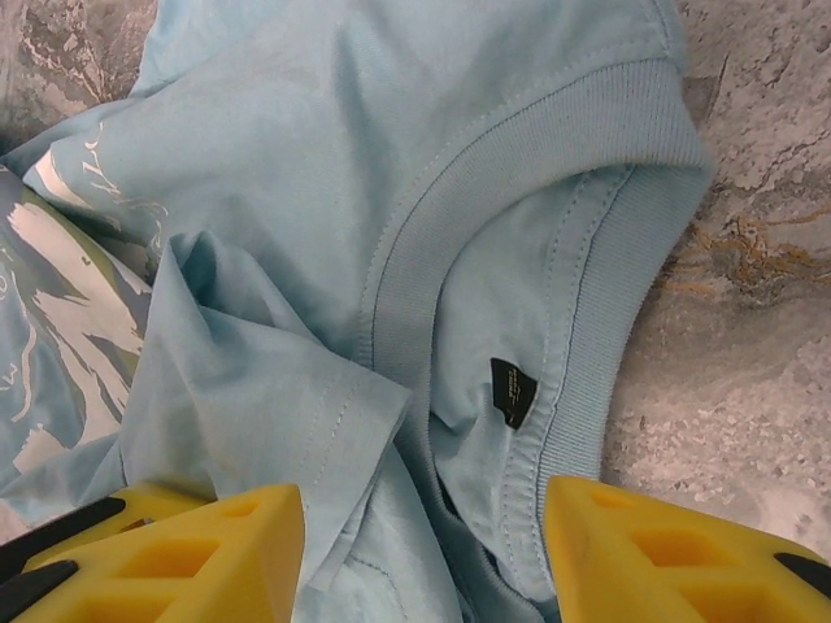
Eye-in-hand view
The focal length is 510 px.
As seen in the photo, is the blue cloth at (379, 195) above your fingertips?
Yes.
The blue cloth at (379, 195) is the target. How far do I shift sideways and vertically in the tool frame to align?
Shift 12 millimeters to the left and 39 millimeters up.
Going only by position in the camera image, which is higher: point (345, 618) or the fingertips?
In the camera image, the fingertips appear higher than point (345, 618).
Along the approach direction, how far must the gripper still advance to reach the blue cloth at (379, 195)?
Roughly 82 millimeters ahead of the tips.
